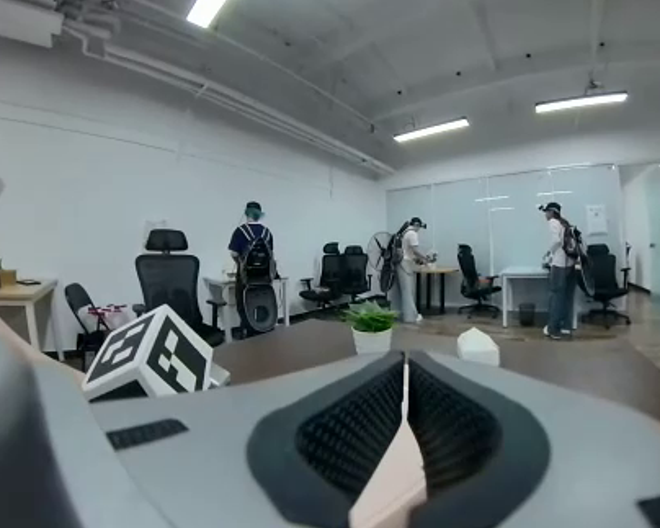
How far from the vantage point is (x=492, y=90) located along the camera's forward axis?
2.687 meters

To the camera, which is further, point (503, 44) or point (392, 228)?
point (392, 228)

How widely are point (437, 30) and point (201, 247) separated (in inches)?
153.54

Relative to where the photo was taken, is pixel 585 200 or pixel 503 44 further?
pixel 585 200

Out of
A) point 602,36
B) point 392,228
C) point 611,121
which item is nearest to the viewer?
point 602,36

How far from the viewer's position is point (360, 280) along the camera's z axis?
170.89 inches

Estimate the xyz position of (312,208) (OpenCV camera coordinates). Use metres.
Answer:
(-0.304, -0.912, 4.122)

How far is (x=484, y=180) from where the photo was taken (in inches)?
137.82

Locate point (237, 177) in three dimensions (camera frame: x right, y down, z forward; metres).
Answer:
(-1.287, -1.123, 3.284)

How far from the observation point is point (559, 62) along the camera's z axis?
1600 mm

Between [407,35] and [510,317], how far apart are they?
4.155 meters

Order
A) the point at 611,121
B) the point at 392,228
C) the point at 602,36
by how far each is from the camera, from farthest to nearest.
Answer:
the point at 392,228 > the point at 611,121 > the point at 602,36

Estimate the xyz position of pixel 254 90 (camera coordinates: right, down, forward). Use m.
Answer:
(-1.235, -2.403, 3.137)

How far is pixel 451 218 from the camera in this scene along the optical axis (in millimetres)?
4007

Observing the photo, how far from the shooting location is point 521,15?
134.2 cm

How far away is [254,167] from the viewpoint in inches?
135.10

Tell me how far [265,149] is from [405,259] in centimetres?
261.9

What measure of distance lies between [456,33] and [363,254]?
367.9cm

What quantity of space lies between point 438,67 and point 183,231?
13.177ft

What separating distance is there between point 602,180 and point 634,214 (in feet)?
3.967

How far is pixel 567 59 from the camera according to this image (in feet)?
4.940

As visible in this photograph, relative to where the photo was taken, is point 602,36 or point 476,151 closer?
point 602,36

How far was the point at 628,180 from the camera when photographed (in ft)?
6.736
